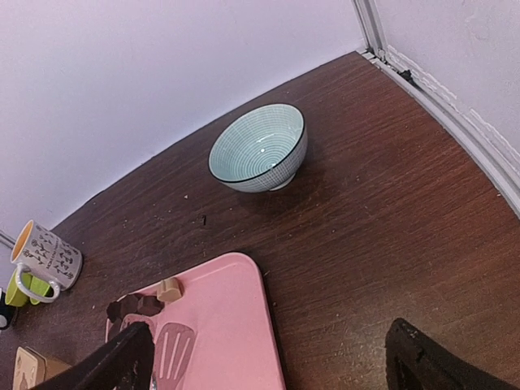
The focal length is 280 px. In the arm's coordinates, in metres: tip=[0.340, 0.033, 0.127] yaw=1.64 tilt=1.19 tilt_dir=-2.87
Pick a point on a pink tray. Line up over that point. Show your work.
Pink tray: pixel (223, 305)
Where the gripper would land: (341, 363)
Offset right in the picture ≈ -0.104 m
Offset up in the picture ≈ 0.063 m
Picture right, in the arm's axes = (cos(yaw), sin(yaw)) = (cos(1.64), sin(1.64)) = (-0.069, 0.998)
Picture up, in the arm's axes = (-sin(yaw), cos(yaw)) = (-0.998, -0.069)
Move = offset right × picture right + offset up × picture up = -0.104 × (-0.069, 0.998) + 0.063 × (-0.998, -0.069) = (-0.056, -0.108) m
Target = tip + move = (0.340, 0.033) + (-0.056, -0.108) = (0.284, -0.075) m
Length of the move = √((-0.056)² + (-0.108)²) = 0.122 m
Lined up to begin with (within 0.02 m)? 0.122 ≥ 0.02, so no
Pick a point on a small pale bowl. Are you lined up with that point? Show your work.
Small pale bowl: pixel (257, 156)
Where the gripper would land: (341, 363)
Offset right in the picture ≈ -0.054 m
Offset up in the picture ≈ 0.220 m
Picture right, in the arm's axes = (cos(yaw), sin(yaw)) = (cos(1.64), sin(1.64)) = (-0.069, 0.998)
Picture up, in the arm's axes = (-sin(yaw), cos(yaw)) = (-0.998, -0.069)
Move = offset right × picture right + offset up × picture up = -0.054 × (-0.069, 0.998) + 0.220 × (-0.998, -0.069) = (-0.216, -0.069) m
Target = tip + move = (0.340, 0.033) + (-0.216, -0.069) = (0.124, -0.036) m
Length of the move = √((-0.216)² + (-0.069)²) = 0.227 m
Lined up (within 0.02 m)? 0.227 ≥ 0.02, so no
